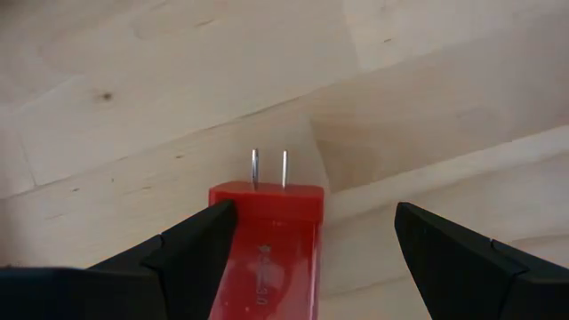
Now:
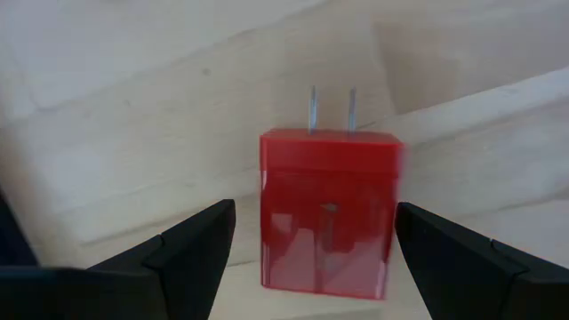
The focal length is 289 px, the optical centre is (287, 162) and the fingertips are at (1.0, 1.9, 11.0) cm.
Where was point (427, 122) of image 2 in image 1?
[356, 197]
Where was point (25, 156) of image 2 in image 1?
[18, 225]
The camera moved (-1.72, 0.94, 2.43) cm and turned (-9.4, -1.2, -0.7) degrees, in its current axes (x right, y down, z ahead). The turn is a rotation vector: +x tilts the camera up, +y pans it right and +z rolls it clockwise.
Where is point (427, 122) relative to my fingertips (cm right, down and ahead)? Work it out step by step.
Match in image 1: (356, 197)
Lens distortion: small
Corrected for the turn = (356, 197) rotated by (9.4, 1.2, 0.7) degrees = (362, 150)
Shift in x = 362 − 427 = -65 px
Pixels from centre = 362 − 287 = 75 px
Depth = (focal length × move right − pixels from centre × move ahead) / shift = (289 × (-1.72) − 75 × 2.43) / (-65) = (-497.08 − 182.25) / (-65) = -679.33 / (-65) = 10.5 cm
Right of the camera = (x − centre x) × depth / focal length = (427 − 287) × 10.5 / 289 = 5.1 cm
Down from the camera = (y − centre y) × depth / focal length = (122 − 162) × 10.5 / 289 = -1.5 cm
From the fingertips = (right, down, depth) − fingertips = (5.1, -1.5, 10.5) − (1.0, 1.9, 11.0) = (4.1, -3.4, -0.5) cm
Would closing now pinch that exact spot? no
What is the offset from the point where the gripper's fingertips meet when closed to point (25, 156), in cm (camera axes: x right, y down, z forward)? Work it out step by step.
Match in image 1: (18, 225)
Lens distortion: small
Corrected for the turn = (18, 225) rotated by (9.4, 1.2, 0.7) degrees = (34, 173)
Shift in y = 173 − 156 = 17 px
Pixels from centre = 173 − 162 = 11 px
Depth = (focal length × move down − pixels from centre × move ahead) / shift = (289 × 0.94 − 11 × 2.43) / 17 = (271.66 − 26.73) / 17 = 244.93 / 17 = 14.4 cm
Right of the camera = (x − centre x) × depth / focal length = (25 − 287) × 14.4 / 289 = -13.1 cm
Down from the camera = (y − centre y) × depth / focal length = (156 − 162) × 14.4 / 289 = -0.3 cm
From the fingertips = (right, down, depth) − fingertips = (-13.1, -0.3, 14.4) − (1.0, 1.9, 11.0) = (-14.1, -2.2, 3.4) cm
Would closing now pinch that exact spot? no
